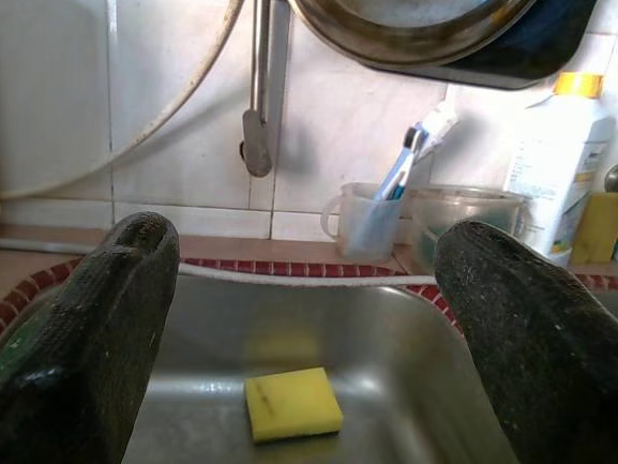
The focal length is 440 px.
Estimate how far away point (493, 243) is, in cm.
8.6
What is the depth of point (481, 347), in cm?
8.3
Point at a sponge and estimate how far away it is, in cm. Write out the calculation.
Location: (295, 403)
Opposite edges: (248, 412), (336, 398)
Span in pixels = sqrt((336 - 248)**2 + (412 - 398)**2) = 89 px
Real span ~ 9.4 cm
Distance = focal length * real span / span in pixels = 440 * 9.4 / 89 = 46.5 cm
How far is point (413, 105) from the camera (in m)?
0.499
